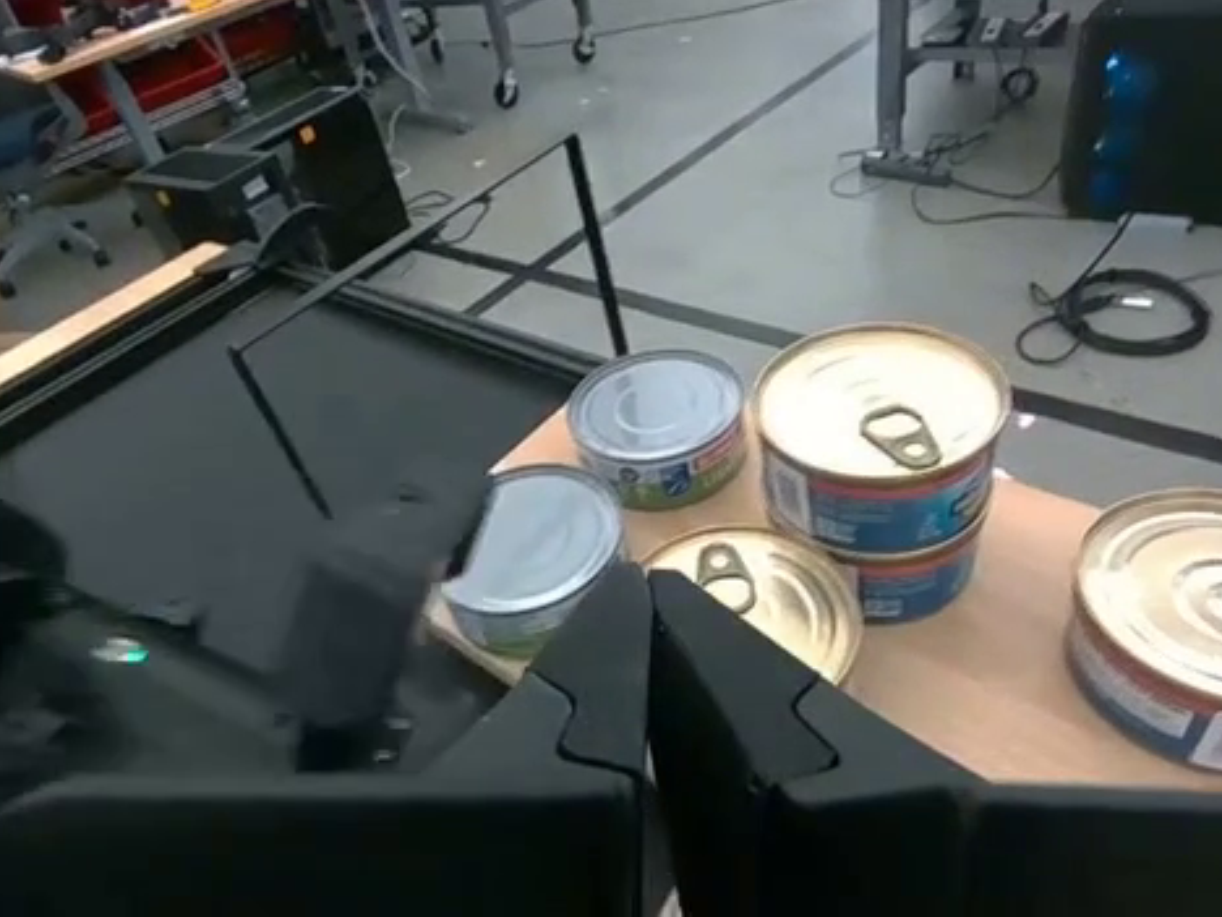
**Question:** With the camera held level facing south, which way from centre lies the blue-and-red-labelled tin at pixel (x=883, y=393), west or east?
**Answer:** West

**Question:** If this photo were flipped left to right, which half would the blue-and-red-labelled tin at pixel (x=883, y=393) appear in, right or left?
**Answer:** Left

